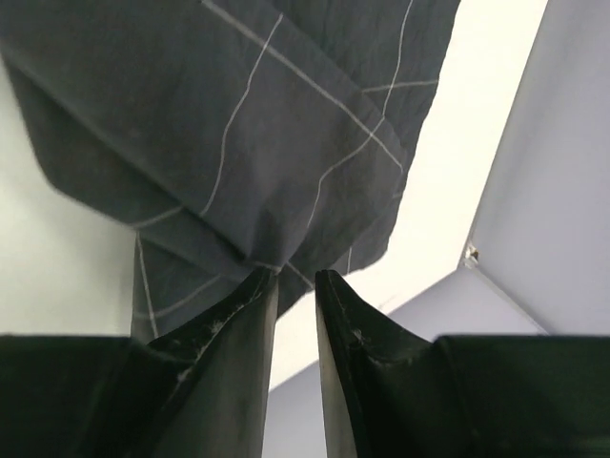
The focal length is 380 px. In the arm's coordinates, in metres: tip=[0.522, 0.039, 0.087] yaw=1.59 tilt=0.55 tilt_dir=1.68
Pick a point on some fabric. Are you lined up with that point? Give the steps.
Fabric: pixel (244, 131)
Spot straight below the gripper: (259, 222)
Gap right in the picture ≈ 0.002 m
Gap up in the picture ≈ 0.041 m
Picture right, in the arm's axes = (cos(yaw), sin(yaw)) = (cos(1.59), sin(1.59)) = (-0.019, 1.000)
Picture up, in the arm's axes = (-sin(yaw), cos(yaw)) = (-1.000, -0.019)
Move = gap right · picture right + gap up · picture up = 0.002 · (-0.019, 1.000) + 0.041 · (-1.000, -0.019) = (-0.041, 0.001) m
Target = tip + move = (0.522, 0.039) + (-0.041, 0.001) = (0.481, 0.040) m
Length of the move = √((-0.041)² + 0.001²) = 0.041 m
Lined up (within 0.02 m)? 0.041 ≥ 0.02, so no
